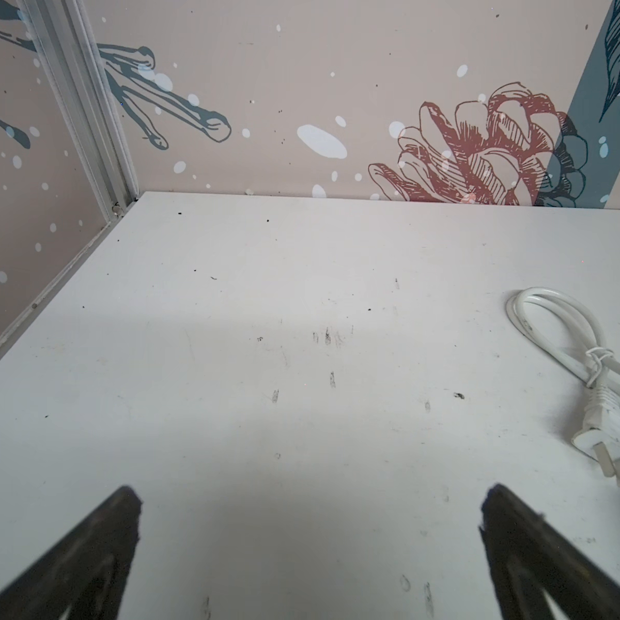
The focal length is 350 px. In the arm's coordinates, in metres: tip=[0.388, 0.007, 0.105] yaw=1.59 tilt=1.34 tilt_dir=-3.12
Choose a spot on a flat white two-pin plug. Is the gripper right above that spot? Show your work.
Flat white two-pin plug: at (607, 449)
Spot straight below the gripper: (305, 599)
Error right in the image ≈ 0.165 m
Error up in the image ≈ 0.056 m
Image right, in the arm's axes = (cos(yaw), sin(yaw)) = (cos(1.59), sin(1.59)) = (-0.019, 1.000)
Image up, in the arm's axes = (-sin(yaw), cos(yaw)) = (-1.000, -0.019)
Move = error right × image right + error up × image up = 0.165 × (-0.019, 1.000) + 0.056 × (-1.000, -0.019) = (-0.059, 0.164) m
Goal = tip + move = (0.388, 0.007) + (-0.059, 0.164) = (0.329, 0.171) m
Length of the move = √((-0.059)² + 0.164²) = 0.174 m
Lined up (within 0.02 m)? 0.174 ≥ 0.02, so no
